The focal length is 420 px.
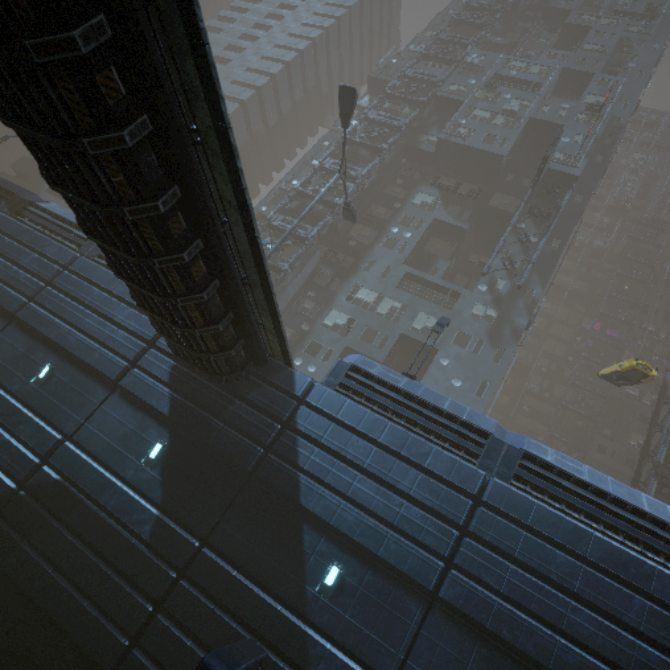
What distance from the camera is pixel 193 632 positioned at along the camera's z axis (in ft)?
33.3

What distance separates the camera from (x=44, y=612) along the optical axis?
1064 centimetres

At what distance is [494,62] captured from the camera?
146 ft

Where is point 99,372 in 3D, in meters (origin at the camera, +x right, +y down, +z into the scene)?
(-8.42, 1.35, 14.55)

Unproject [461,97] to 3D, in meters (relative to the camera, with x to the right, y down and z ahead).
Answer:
(11.80, -22.23, 42.48)

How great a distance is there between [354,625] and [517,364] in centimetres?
5397

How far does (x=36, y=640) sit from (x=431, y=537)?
35.9 feet

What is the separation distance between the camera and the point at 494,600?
10.4 metres

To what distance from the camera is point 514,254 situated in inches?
1397

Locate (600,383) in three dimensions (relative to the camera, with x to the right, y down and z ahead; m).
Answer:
(33.85, 6.53, 56.04)

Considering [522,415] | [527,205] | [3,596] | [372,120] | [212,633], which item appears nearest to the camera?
[212,633]

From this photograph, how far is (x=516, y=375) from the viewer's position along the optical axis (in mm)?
60284

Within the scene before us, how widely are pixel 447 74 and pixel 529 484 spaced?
44.7 m

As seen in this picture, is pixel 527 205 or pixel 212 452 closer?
pixel 212 452

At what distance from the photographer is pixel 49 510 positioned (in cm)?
1213

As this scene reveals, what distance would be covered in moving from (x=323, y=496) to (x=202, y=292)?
6.62 m

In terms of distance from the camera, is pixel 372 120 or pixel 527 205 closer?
pixel 527 205

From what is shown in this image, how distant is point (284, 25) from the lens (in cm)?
5904

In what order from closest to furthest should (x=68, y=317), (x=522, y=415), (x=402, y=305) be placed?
(x=68, y=317)
(x=402, y=305)
(x=522, y=415)

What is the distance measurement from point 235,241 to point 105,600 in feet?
33.4

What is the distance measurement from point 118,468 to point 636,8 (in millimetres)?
73879

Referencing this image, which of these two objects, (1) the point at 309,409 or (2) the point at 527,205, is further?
(2) the point at 527,205

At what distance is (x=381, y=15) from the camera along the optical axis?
225 ft
